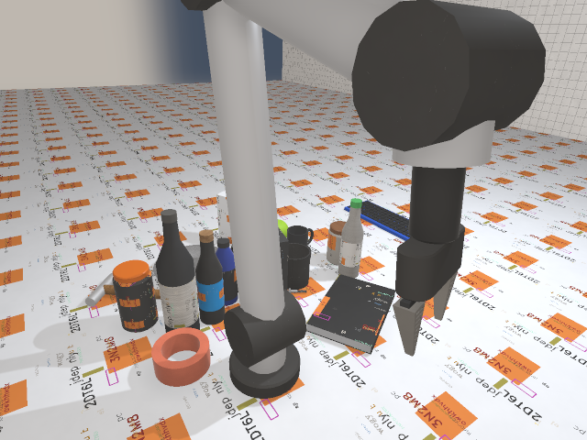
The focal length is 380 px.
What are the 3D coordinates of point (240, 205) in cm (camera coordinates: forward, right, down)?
(60.9, -8.5, -2.3)

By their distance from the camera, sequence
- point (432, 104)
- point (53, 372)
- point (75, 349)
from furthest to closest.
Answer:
point (75, 349)
point (53, 372)
point (432, 104)

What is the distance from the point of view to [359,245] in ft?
3.409

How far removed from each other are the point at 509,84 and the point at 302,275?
30.81 inches

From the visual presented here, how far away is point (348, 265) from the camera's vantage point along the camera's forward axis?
3.487 ft

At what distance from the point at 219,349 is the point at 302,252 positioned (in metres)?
0.358

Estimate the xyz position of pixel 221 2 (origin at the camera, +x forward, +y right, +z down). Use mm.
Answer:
(516, -98, -297)

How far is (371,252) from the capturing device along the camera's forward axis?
1.220m

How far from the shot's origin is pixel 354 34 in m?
0.341

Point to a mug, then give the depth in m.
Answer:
(298, 266), 0.995 m

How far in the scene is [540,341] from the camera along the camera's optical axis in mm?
879

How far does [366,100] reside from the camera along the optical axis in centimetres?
32.5

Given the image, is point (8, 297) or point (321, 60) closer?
point (321, 60)

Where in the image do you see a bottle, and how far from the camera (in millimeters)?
(351,241), 1029 millimeters

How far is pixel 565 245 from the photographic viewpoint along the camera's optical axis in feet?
4.285

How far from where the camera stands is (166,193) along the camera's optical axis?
5.267ft

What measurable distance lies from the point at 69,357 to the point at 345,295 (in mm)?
635

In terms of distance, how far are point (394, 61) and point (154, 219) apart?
124.3cm

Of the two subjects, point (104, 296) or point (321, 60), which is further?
point (104, 296)
